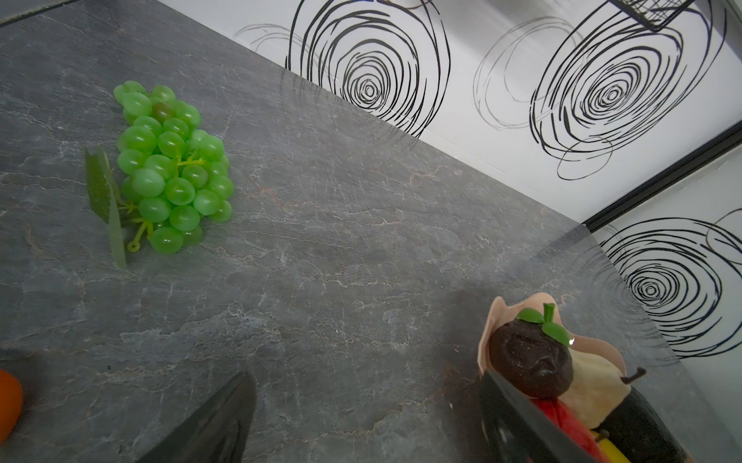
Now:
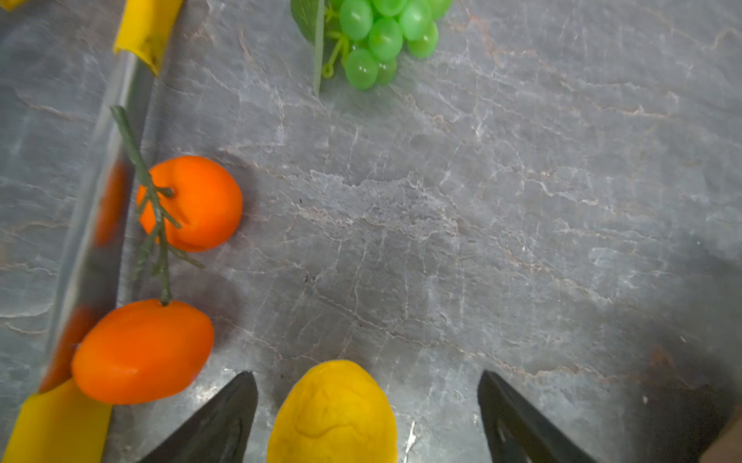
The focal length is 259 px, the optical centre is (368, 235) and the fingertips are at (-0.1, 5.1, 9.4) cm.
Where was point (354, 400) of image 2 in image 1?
out of view
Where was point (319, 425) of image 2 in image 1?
out of view
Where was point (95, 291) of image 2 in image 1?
out of view
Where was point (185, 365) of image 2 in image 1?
out of view
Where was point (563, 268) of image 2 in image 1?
[369, 334]
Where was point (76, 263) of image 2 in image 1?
out of view
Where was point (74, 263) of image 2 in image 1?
out of view
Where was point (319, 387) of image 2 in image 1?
out of view
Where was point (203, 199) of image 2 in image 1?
out of view
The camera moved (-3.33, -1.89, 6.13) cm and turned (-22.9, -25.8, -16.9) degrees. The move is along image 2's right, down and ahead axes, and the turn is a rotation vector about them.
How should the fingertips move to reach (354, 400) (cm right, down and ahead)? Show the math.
Same point in image 1: out of view, so can't triangulate
Estimated depth ≈ 10.4 cm
Right of the camera ≈ -0.6 cm
Down from the camera ≈ 6.2 cm
Offset = (right, down, depth) − fingertips = (-0.6, 6.2, 10.4) − (-0.1, 5.1, 9.4) = (-0.5, 1.1, 1.0) cm
Between the fingers? maybe
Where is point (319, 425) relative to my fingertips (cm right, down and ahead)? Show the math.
Same point in image 1: out of view, so can't triangulate
Estimated depth ≈ 9.8 cm
Right of the camera ≈ -1.8 cm
Down from the camera ≈ 6.7 cm
Offset = (right, down, depth) − fingertips = (-1.8, 6.7, 9.8) − (-0.1, 5.1, 9.4) = (-1.7, 1.6, 0.4) cm
Between the fingers? maybe
